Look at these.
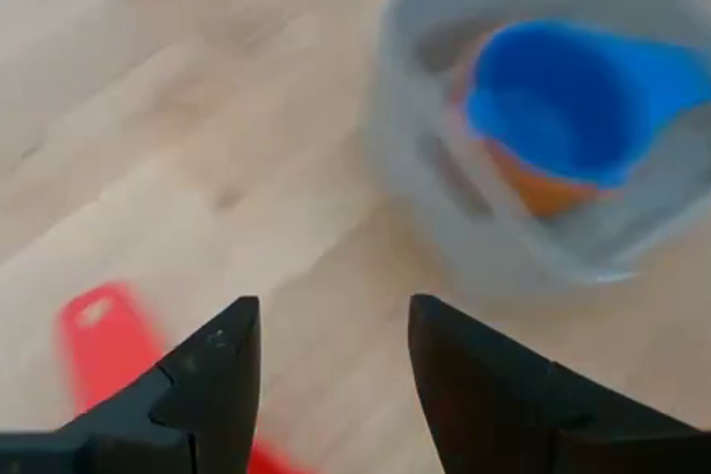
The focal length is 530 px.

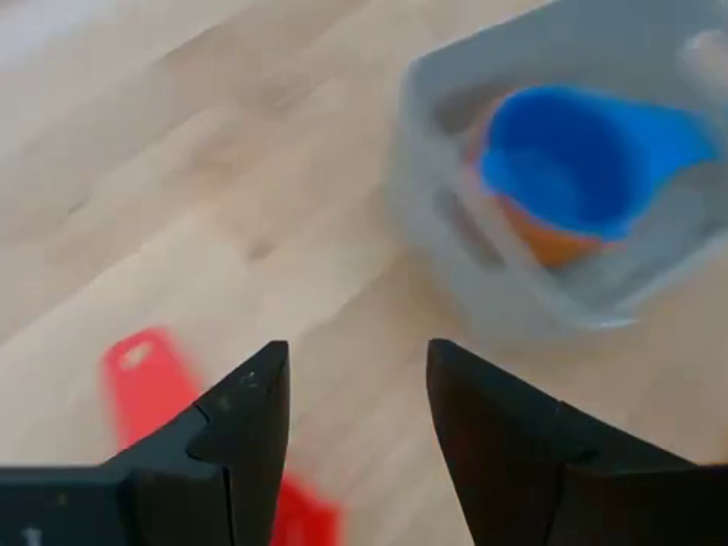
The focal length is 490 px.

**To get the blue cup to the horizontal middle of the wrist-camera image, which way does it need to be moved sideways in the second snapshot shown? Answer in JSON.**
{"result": "left"}

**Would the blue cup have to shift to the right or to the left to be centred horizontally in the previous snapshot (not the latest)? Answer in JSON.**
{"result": "left"}

